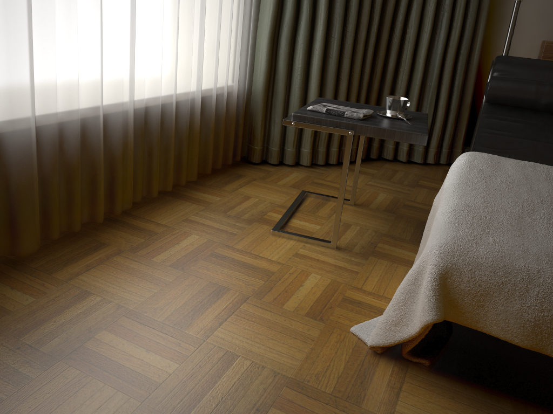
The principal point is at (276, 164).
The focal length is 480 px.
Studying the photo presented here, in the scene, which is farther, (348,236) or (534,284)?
(348,236)

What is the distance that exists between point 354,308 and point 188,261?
0.61 metres

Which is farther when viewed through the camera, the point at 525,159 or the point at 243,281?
the point at 525,159

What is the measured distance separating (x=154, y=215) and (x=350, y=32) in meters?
1.56

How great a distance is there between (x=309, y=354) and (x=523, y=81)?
1.68 metres

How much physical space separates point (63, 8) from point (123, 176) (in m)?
0.68

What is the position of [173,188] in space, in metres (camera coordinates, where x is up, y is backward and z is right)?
(-0.12, -2.39, -0.52)

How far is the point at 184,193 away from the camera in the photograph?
2.34 m

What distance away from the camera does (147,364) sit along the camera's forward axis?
1.21 m

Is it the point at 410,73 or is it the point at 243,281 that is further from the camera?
the point at 410,73

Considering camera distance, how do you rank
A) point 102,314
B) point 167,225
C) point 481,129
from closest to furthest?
point 102,314
point 167,225
point 481,129

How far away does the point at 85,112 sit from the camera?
1719mm

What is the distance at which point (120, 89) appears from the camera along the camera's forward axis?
5.88 ft

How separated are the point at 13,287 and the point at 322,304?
3.15ft

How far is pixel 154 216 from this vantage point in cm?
205

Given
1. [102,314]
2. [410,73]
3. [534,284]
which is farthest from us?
[410,73]

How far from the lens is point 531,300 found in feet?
3.66

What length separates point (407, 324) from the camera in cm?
126

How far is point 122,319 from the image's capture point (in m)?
1.37

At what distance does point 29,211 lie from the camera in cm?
154

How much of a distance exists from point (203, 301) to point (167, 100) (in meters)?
0.98

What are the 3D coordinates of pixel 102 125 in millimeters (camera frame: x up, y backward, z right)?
(143, -1748, -636)

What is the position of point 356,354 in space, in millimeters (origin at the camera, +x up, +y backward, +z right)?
(-530, -1325, 221)
